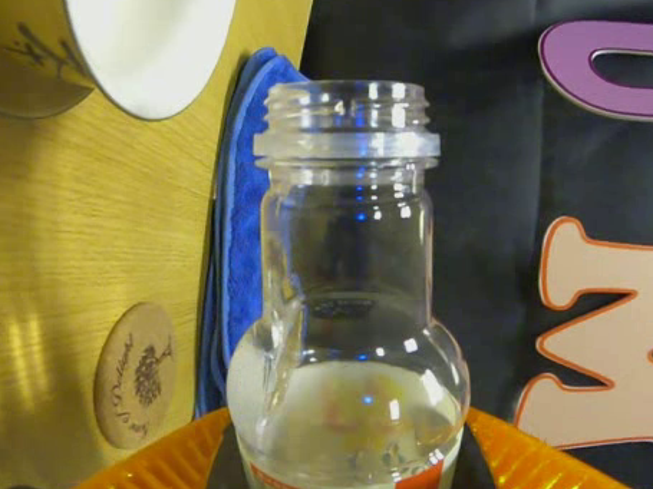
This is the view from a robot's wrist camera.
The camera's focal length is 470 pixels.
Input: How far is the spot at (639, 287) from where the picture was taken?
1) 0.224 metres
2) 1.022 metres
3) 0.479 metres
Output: 3
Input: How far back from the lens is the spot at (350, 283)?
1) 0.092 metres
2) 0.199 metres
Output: 1
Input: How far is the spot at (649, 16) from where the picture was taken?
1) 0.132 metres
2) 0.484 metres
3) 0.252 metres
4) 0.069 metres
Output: 2
